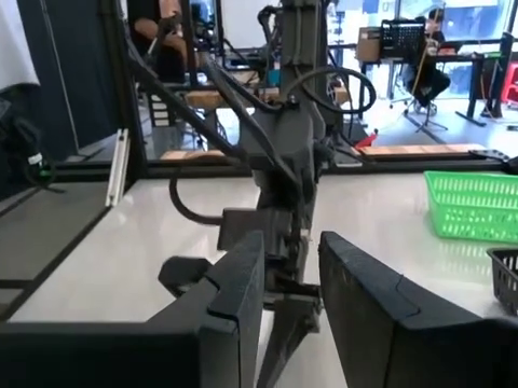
Which way to the green basket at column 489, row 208 from the tool tip, left or right? Answer in a sentence. For the green basket, it's right.
Compute the distance along the gripper's forward axis from the finger tips to the green basket. (in cm) Tell me briefly. About 30.0 cm along the axis.
